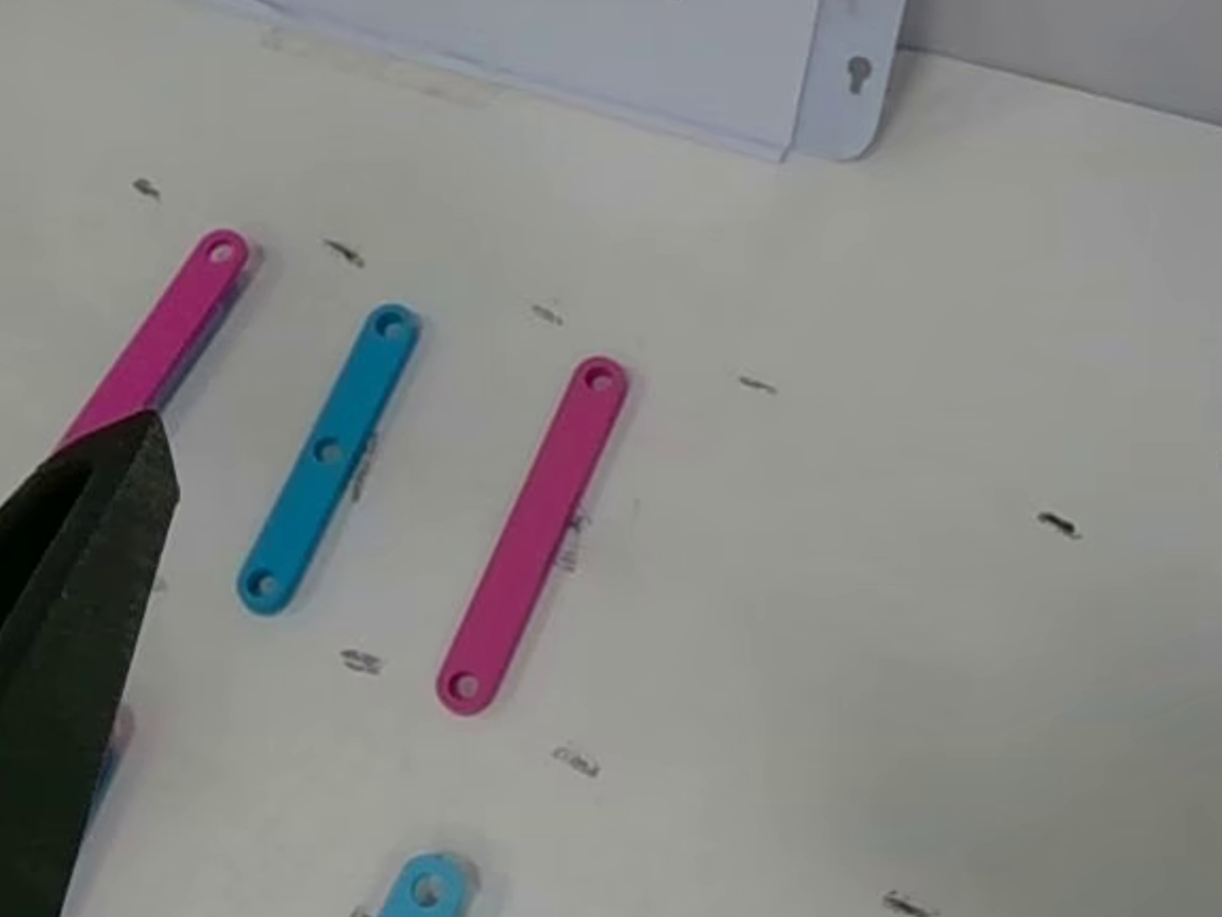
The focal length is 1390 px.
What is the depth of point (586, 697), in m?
0.427
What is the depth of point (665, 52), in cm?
49.7
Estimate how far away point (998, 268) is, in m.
0.471
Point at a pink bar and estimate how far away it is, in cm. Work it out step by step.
Position in the image: (489, 637)
Endpoints: (456, 712), (609, 360)
Span in the image = √((609 - 456)² + (712 - 360)²) = 384 px
Physical span ≈ 12.9 cm
Distance = focal length · physical span / span in the image = 1390 · 12.9 / 384 = 46.7 cm
